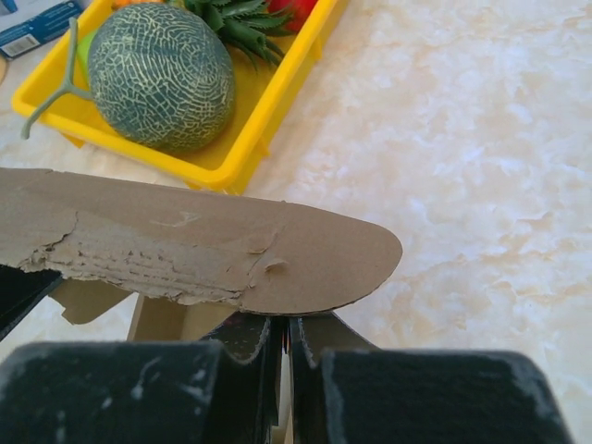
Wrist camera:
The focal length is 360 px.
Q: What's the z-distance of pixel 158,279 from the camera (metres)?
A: Around 0.104 m
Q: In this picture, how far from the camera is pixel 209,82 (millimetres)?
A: Around 282 mm
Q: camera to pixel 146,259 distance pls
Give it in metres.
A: Around 0.108 m
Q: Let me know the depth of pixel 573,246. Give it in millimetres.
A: Around 277 mm
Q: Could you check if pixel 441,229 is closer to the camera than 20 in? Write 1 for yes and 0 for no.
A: 1
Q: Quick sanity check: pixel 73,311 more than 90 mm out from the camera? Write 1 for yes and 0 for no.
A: 1
